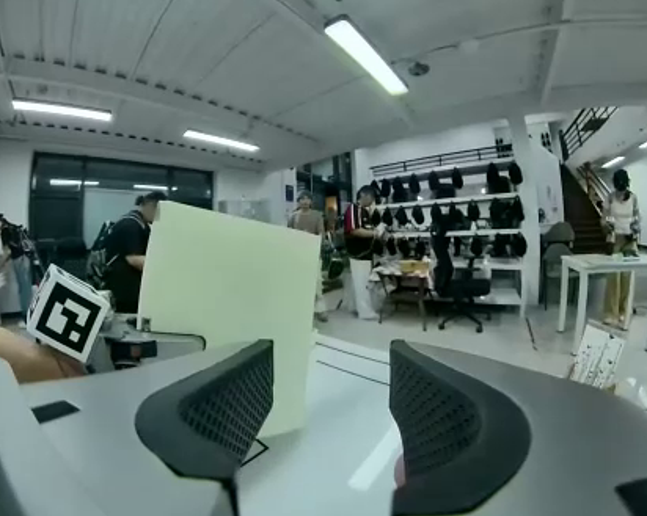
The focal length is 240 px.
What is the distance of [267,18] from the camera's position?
1344mm

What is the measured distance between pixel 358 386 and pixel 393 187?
2991 millimetres

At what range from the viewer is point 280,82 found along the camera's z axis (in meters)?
2.299

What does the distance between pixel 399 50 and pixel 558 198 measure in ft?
13.841

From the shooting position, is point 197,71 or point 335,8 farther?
point 197,71

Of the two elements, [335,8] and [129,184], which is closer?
[335,8]

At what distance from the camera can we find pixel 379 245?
3.251 m

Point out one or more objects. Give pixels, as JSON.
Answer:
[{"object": "standing slab", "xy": [231, 308]}]

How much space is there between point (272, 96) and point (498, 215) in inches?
122.66

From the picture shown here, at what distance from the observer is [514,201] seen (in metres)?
2.151

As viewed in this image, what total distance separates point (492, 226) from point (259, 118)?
3527 mm

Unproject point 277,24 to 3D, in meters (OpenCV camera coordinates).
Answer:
(-0.423, -1.932, 1.421)

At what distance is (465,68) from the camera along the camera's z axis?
189.1cm

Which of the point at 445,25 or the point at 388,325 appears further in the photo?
the point at 388,325

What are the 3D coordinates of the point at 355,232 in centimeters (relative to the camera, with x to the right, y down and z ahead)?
(38.6, -29.8, 283.1)

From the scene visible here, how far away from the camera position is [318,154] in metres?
4.424

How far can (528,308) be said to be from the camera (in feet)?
7.794

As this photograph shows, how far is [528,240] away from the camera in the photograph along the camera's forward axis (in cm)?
239.1
